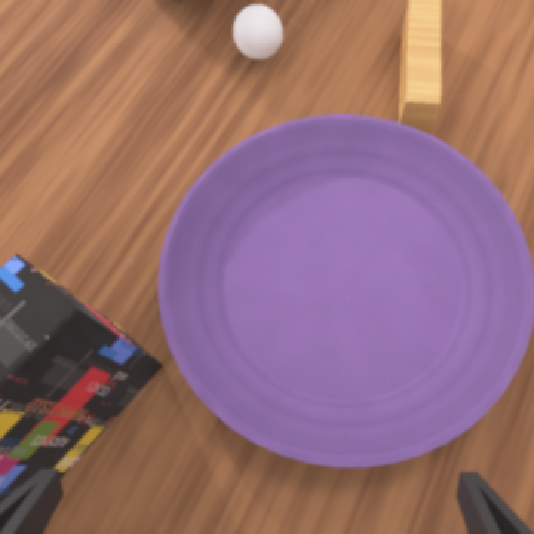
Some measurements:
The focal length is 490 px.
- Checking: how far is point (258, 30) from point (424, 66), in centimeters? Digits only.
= 9.1
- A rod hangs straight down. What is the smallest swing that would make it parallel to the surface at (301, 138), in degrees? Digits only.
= 56
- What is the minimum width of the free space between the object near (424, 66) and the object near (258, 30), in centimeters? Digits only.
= 6.9
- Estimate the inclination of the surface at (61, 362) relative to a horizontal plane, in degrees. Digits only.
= 90
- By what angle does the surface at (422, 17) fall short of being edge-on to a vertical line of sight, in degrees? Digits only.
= 90
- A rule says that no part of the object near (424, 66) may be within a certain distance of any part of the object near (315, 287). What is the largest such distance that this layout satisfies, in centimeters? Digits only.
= 1.0
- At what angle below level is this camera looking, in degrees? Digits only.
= 68
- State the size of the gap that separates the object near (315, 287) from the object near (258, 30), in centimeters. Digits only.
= 5.5
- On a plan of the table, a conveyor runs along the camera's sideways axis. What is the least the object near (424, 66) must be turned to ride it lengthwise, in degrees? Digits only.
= 82
